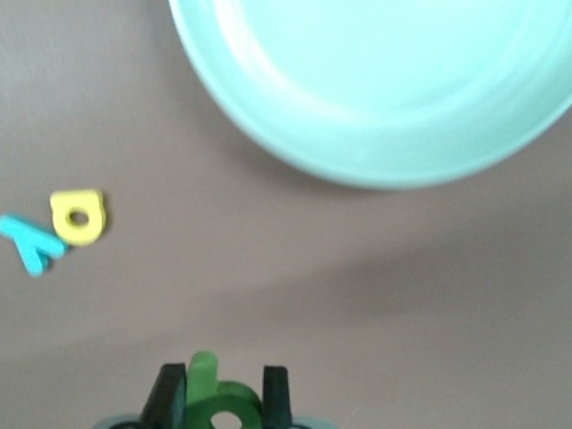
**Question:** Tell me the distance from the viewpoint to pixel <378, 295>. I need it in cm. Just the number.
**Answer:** 27.5

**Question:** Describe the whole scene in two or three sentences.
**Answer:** A shiny turquoise plate or shallow dish sits at the top right of a plain grey-brown surface, partly out of view. Two small letter-shaped pieces, one yellow and one blue, lie next to each other on the left. At the bottom edge, a gripper's dark fingers are on either side of a green piece with a round hole in it.

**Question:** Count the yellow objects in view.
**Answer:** There is one yellow object.

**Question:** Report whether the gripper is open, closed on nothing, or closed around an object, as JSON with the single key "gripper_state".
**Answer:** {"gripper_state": "closed around an object"}

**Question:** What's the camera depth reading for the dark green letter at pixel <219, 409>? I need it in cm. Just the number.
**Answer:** 14.6

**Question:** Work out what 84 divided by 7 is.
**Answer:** 84 divided by 7 is 12.

